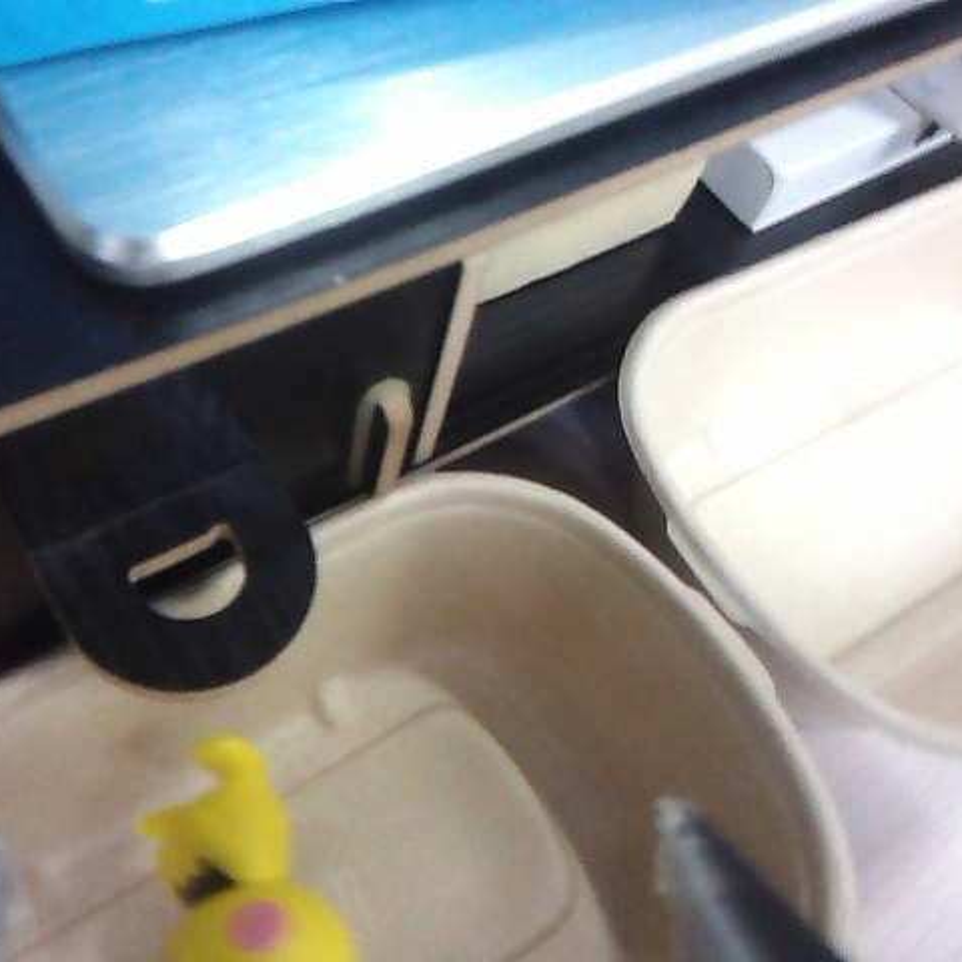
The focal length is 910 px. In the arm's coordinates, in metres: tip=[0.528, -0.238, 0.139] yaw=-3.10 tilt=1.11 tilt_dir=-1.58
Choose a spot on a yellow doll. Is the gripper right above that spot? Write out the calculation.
Yellow doll: at (241, 882)
Spot straight below the gripper: (317, 936)
Offset right in the picture ≈ -0.013 m
Offset up in the picture ≈ 0.009 m
Picture right, in the arm's axes = (cos(yaw), sin(yaw)) = (cos(-3.10), sin(-3.10)) = (-0.999, -0.042)
Picture up, in the arm's axes = (-sin(yaw), cos(yaw)) = (0.042, -0.999)
Move = offset right × picture right + offset up × picture up = -0.013 × (-0.999, -0.042) + 0.009 × (0.042, -0.999) = (0.013, -0.008) m
New position = tip + move = (0.528, -0.238) + (0.013, -0.008) = (0.541, -0.246) m
Length of the move = √(0.013² + (-0.008)²) = 0.015 m
Lined up (within 0.02 m)? 0.015 < 0.02, so yes
